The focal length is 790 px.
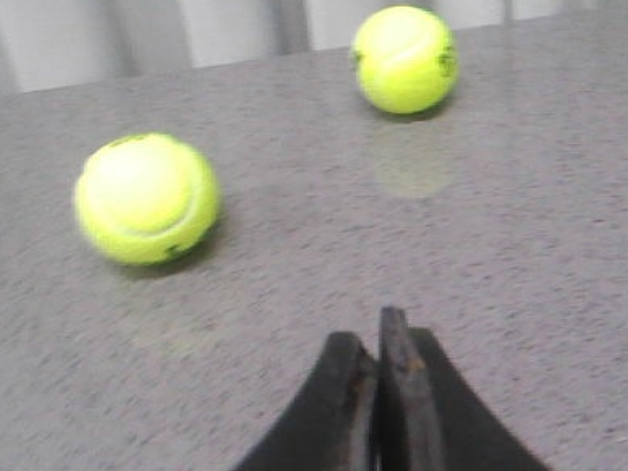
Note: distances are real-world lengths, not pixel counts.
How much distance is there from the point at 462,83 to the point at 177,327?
0.280m

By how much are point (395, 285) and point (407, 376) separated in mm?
294

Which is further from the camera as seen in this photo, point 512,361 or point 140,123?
point 140,123

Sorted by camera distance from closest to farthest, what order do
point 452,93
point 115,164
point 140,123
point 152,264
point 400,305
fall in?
point 400,305 → point 115,164 → point 152,264 → point 452,93 → point 140,123

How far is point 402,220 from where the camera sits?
0.435m

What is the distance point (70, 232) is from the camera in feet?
1.576

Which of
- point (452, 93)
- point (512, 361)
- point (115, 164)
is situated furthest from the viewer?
point (452, 93)

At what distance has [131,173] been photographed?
1.333 feet

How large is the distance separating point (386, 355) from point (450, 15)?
564 millimetres

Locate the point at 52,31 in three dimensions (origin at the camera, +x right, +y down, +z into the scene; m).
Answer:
(-0.200, -0.157, 0.626)

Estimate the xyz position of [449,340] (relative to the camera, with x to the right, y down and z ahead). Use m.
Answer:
(0.061, 0.047, 0.355)

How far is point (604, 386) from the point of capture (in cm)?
31.9

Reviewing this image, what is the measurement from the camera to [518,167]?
457 mm

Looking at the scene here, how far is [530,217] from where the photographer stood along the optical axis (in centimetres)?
41.7

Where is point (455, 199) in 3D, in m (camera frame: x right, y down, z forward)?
(0.080, -0.020, 0.443)

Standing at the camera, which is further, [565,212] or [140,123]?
[140,123]

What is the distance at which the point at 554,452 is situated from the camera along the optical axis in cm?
29.9

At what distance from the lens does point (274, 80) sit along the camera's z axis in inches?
23.97

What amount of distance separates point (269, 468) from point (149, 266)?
1.216 ft

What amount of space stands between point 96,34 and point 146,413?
0.377 m

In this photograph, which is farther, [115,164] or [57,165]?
[57,165]

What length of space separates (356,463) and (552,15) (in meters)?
0.606

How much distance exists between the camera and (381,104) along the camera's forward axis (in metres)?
0.514
